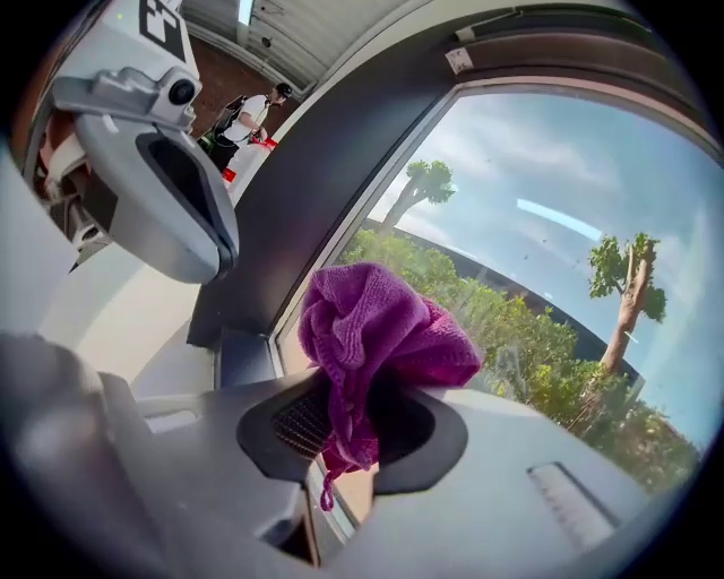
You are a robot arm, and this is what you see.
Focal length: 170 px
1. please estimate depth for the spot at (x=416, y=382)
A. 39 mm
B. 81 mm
B. 81 mm
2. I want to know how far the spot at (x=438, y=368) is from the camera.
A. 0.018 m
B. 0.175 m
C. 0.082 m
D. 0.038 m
C. 0.082 m
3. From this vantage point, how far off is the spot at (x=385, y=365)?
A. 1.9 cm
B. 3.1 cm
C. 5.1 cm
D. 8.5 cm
D. 8.5 cm
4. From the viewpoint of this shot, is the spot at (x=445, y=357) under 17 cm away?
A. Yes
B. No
A. Yes
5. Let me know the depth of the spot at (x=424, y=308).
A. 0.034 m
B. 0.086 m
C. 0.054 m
B. 0.086 m
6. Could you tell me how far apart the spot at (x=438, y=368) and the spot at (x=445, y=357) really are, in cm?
0.7 cm.
